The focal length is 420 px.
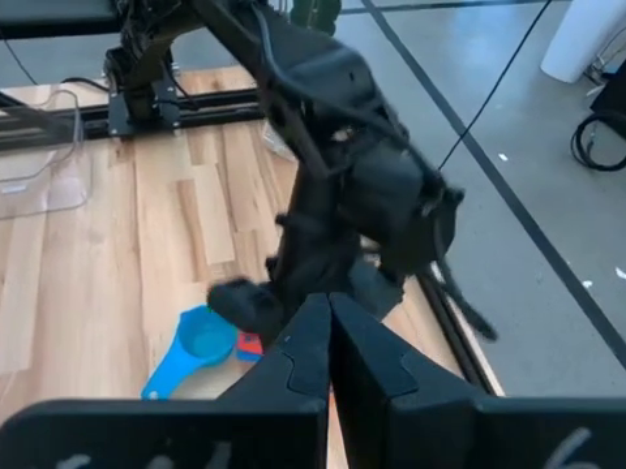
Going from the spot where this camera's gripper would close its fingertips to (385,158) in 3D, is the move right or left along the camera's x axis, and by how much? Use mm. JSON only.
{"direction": "right", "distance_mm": 43}

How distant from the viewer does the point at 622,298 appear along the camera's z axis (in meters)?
1.658

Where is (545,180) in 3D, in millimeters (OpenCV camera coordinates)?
(1066, -249, 2003)

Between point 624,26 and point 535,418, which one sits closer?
point 535,418

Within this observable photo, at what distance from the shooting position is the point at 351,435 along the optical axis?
0.271 feet

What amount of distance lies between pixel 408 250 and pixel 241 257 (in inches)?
14.78

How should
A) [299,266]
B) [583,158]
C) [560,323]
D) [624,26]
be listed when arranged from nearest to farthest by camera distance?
[299,266] < [560,323] < [583,158] < [624,26]

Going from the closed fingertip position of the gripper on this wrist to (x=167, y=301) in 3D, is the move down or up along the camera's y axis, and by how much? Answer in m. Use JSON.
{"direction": "down", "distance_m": 0.073}

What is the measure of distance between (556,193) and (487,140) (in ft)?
1.344

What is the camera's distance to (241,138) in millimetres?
780

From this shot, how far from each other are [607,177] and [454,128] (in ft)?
2.385

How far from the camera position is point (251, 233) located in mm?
654

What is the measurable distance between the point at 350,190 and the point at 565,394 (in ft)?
4.845

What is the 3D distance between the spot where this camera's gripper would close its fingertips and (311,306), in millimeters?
13

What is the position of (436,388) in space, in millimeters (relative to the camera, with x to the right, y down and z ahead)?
(18, 22, 62)

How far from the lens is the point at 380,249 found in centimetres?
30.3

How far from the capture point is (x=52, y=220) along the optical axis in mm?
630

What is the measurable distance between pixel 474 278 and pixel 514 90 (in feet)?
4.402

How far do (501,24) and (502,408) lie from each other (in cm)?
342.8

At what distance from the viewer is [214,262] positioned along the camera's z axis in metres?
0.617

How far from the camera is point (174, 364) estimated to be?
19.11 inches

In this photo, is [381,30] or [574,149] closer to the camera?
[574,149]

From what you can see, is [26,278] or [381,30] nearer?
[26,278]

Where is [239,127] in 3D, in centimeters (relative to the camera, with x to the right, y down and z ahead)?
(-14.0, -20.3, 79.7)

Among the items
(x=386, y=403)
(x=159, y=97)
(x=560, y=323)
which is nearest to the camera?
(x=386, y=403)

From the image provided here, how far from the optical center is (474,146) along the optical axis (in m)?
2.111

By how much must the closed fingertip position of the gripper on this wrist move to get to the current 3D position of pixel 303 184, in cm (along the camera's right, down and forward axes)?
(-1.3, -5.7, 21.9)
